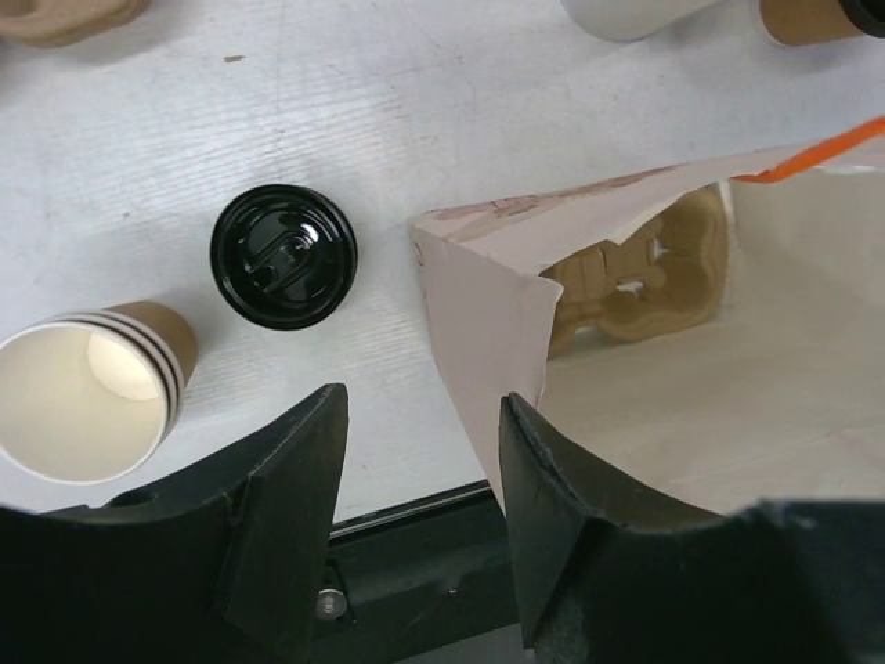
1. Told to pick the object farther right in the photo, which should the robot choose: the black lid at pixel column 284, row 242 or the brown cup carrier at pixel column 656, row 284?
The brown cup carrier.
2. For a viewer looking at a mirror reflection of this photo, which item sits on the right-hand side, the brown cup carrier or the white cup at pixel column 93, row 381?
The white cup.
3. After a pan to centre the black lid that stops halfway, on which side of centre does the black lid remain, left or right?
Left.
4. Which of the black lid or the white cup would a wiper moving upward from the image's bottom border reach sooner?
The white cup.
